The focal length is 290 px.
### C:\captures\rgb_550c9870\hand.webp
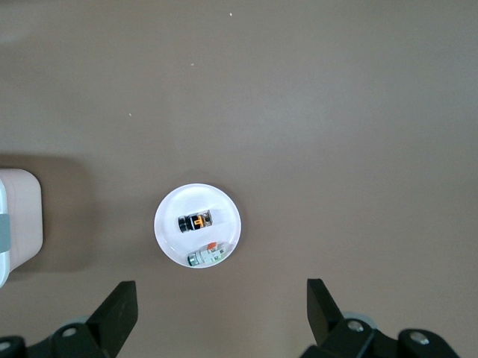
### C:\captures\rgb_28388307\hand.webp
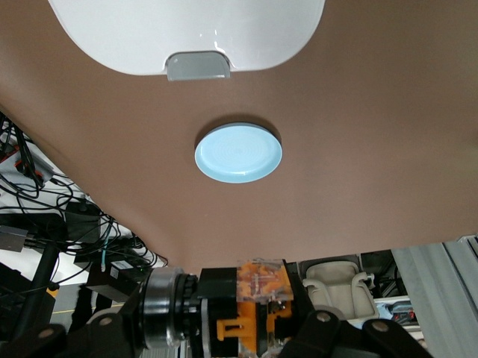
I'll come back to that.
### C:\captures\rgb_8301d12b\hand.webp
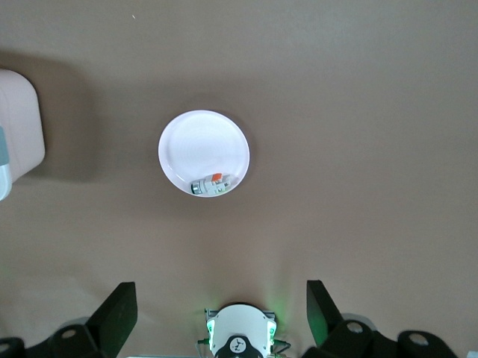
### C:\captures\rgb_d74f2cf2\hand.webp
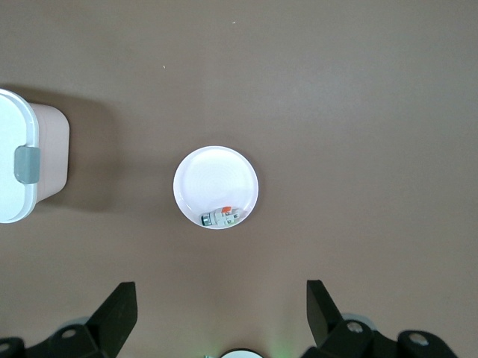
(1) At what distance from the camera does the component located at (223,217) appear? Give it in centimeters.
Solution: 62.4 cm.
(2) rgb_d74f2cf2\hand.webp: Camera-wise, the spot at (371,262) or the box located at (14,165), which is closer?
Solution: The box located at (14,165).
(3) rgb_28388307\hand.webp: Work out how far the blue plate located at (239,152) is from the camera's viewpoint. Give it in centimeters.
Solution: 64.4 cm.
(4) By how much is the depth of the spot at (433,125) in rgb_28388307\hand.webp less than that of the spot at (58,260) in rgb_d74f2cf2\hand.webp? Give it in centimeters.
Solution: 9.4 cm.
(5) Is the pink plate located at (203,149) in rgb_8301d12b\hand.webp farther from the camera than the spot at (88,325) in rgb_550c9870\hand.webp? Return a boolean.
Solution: True
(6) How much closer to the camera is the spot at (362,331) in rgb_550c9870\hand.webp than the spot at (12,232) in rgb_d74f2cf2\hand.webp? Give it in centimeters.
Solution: 59.3 cm.
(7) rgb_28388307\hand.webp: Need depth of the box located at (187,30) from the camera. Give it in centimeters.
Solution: 26.4 cm.
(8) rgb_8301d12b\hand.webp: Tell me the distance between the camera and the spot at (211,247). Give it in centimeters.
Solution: 69.2 cm.
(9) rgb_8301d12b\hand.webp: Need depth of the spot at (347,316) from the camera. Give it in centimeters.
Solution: 75.6 cm.
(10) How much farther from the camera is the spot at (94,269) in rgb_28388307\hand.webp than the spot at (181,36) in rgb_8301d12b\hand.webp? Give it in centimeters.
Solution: 52.7 cm.
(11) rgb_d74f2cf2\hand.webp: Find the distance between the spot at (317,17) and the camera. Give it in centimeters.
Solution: 56.2 cm.
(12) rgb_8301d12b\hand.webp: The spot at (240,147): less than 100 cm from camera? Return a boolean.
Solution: True
